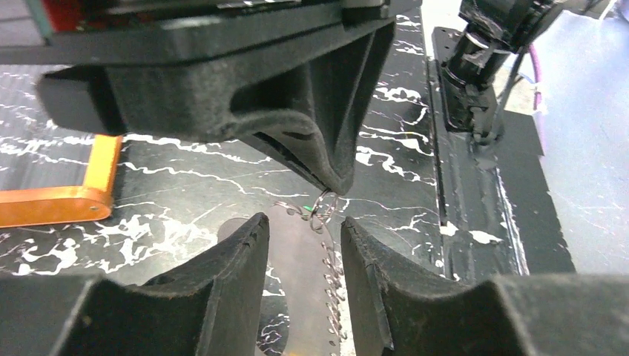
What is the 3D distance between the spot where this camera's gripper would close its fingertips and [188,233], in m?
0.164

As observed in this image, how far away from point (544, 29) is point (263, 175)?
0.320m

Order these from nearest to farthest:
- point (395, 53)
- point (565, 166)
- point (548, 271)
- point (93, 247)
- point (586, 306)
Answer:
1. point (586, 306)
2. point (93, 247)
3. point (548, 271)
4. point (565, 166)
5. point (395, 53)

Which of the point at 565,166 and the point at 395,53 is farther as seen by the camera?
the point at 395,53

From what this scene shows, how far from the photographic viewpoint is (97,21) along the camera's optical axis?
5.3cm

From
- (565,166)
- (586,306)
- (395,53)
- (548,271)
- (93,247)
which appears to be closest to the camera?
(586,306)

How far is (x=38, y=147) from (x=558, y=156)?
556 mm

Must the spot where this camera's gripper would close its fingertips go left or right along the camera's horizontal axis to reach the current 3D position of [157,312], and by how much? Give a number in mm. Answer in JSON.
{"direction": "left", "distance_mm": 19}

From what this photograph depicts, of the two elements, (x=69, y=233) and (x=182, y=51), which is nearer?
(x=182, y=51)

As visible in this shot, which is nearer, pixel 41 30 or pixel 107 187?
pixel 41 30

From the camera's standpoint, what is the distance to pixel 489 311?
3.3cm

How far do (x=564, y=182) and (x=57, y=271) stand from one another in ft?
1.626

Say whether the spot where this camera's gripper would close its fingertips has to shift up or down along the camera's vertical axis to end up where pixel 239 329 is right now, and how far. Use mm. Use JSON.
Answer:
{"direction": "down", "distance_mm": 21}

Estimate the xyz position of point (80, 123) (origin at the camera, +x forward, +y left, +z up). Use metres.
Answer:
(0.060, 0.043, 0.011)

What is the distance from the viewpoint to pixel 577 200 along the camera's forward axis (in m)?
0.340

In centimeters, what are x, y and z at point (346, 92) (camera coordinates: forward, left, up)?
(11.2, -1.3, 3.1)

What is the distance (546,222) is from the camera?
0.320 m

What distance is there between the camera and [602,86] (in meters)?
0.453

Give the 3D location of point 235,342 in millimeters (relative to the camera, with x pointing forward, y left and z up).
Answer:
(80, 18, -40)

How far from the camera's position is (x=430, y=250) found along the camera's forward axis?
292 millimetres

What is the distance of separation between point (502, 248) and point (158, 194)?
326 millimetres

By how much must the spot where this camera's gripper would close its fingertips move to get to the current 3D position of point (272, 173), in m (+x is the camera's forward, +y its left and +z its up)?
(0.167, 0.033, 0.025)

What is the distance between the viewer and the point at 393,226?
0.985ft

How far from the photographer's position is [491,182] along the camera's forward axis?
0.341 metres

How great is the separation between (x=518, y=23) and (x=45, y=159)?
469mm

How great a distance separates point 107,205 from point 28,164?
107mm

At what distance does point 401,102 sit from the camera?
1.275 feet
